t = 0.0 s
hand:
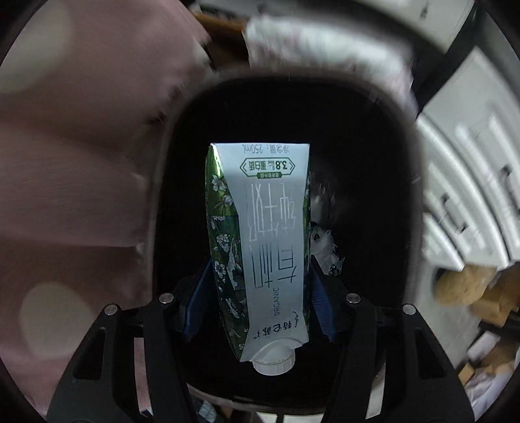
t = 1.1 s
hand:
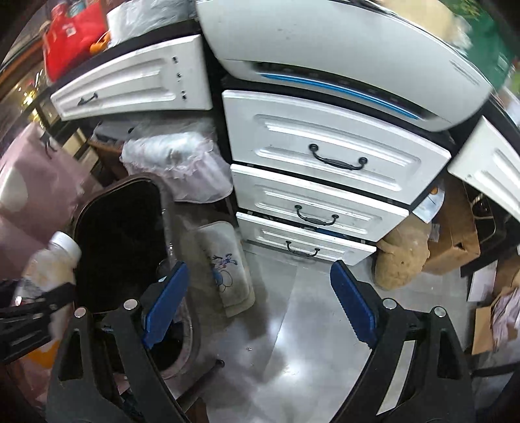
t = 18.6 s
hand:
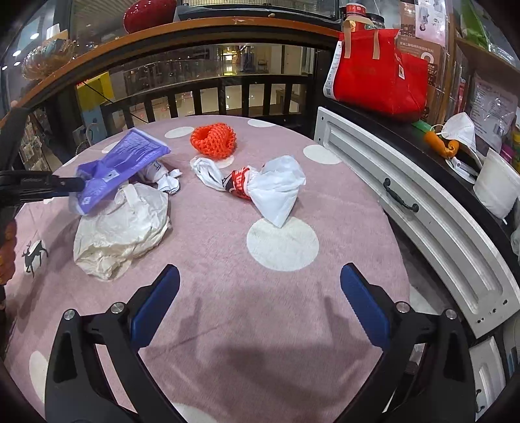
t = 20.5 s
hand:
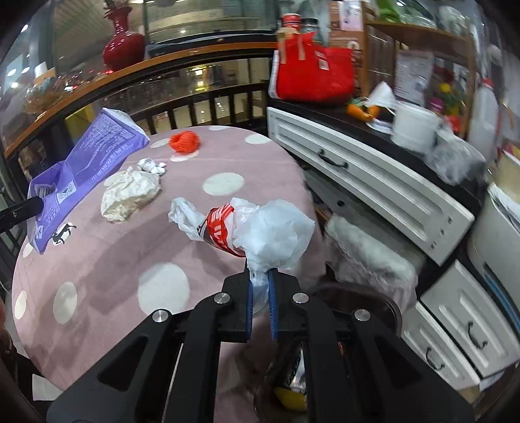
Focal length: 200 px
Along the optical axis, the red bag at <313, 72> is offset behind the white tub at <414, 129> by 19.7 centimetres.
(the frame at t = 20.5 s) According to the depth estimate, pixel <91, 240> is 24.5 centimetres from the camera.
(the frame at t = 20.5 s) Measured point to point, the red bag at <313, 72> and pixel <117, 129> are 57.7 centimetres apart.
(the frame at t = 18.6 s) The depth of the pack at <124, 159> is 23.0 centimetres.
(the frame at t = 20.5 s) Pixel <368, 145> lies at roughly 41.2 centimetres from the camera.
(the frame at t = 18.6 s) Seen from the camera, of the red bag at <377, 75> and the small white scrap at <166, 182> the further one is the red bag.
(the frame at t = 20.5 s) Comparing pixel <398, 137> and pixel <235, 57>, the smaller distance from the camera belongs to pixel <398, 137>.
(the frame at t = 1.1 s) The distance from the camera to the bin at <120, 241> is 34.4 centimetres.
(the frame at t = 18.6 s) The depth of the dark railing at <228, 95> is 100.1 centimetres.
